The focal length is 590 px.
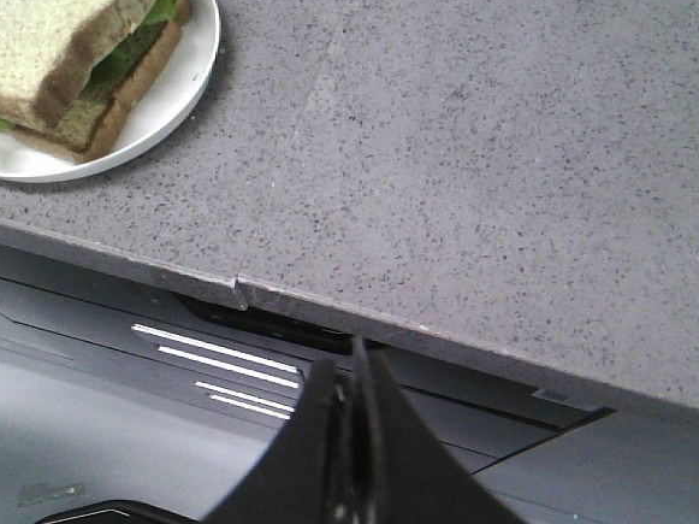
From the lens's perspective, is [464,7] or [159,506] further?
[159,506]

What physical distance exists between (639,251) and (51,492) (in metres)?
1.164

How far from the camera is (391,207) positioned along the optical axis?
313 millimetres

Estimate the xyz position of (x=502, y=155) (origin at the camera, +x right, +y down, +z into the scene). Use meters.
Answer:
(0.084, -0.058, 0.326)

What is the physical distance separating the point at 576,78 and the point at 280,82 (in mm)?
173

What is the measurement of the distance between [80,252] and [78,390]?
3.248ft

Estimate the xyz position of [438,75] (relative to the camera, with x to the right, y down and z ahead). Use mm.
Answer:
(53, -110, 348)

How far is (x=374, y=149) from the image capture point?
0.327 metres

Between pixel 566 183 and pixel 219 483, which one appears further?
pixel 219 483

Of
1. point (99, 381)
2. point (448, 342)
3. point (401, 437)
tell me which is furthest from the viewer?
point (99, 381)

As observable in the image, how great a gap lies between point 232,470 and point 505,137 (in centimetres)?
97.0

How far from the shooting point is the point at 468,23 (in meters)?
0.365

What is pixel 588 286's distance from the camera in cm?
29.5

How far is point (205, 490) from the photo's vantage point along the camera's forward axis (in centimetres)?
111.9

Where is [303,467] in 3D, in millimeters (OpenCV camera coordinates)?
(-6, 26, 77)

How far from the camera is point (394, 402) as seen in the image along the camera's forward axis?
0.306ft

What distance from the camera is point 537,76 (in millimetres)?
348

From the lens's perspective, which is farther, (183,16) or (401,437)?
(183,16)

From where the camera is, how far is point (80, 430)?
1.159 metres

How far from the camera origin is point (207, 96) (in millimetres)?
342

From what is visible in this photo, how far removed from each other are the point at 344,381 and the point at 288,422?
0.054 ft

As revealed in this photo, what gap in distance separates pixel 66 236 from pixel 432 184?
0.636 feet

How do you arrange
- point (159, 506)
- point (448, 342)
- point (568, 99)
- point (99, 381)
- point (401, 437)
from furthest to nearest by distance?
point (99, 381), point (159, 506), point (568, 99), point (448, 342), point (401, 437)
